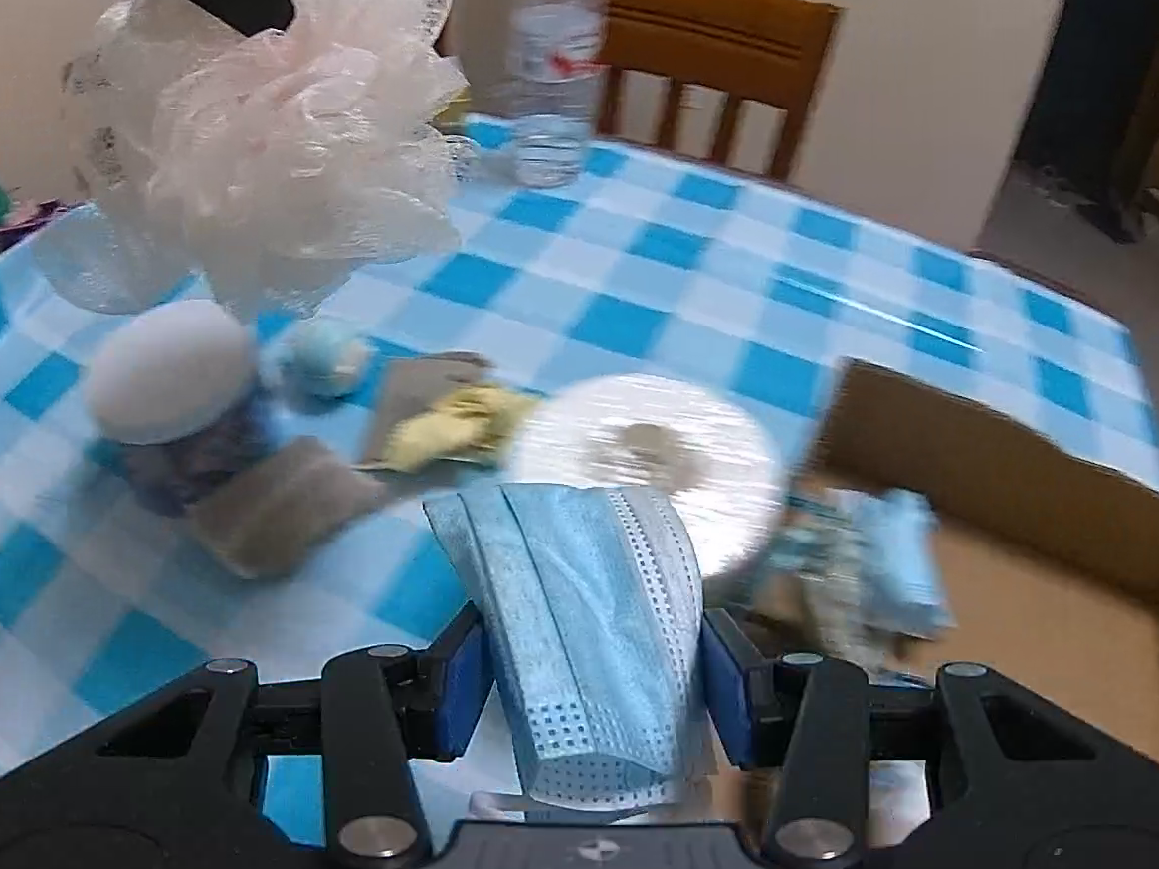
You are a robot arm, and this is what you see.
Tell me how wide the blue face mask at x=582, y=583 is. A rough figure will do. around 4 cm
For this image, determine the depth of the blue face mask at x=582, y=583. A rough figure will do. around 13 cm
